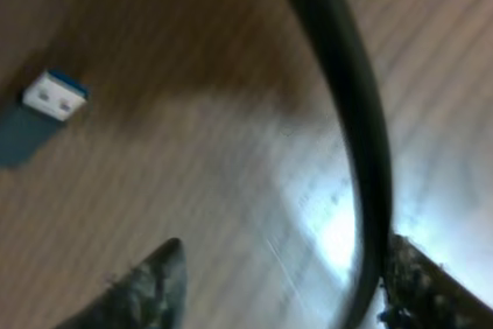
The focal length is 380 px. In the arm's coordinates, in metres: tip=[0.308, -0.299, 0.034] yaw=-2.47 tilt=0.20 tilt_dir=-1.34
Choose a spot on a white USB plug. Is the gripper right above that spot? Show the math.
White USB plug: at (55, 96)
Spot straight below the gripper: (266, 210)
Offset right in the image ≈ -0.065 m
Offset up in the image ≈ 0.043 m
Image right, in the arm's axes = (cos(yaw), sin(yaw)) = (cos(-2.47), sin(-2.47)) = (-0.783, -0.622)
Image up, in the arm's axes = (-sin(yaw), cos(yaw)) = (0.622, -0.783)
Move = offset right × image right + offset up × image up = -0.065 × (-0.783, -0.622) + 0.043 × (0.622, -0.783) = (0.078, 0.007) m
Target = tip + move = (0.308, -0.299) + (0.078, 0.007) = (0.386, -0.292) m
Distance to move = √(0.078² + 0.007²) = 0.078 m
Lined up (within 0.02 m)? 0.078 ≥ 0.02, so no
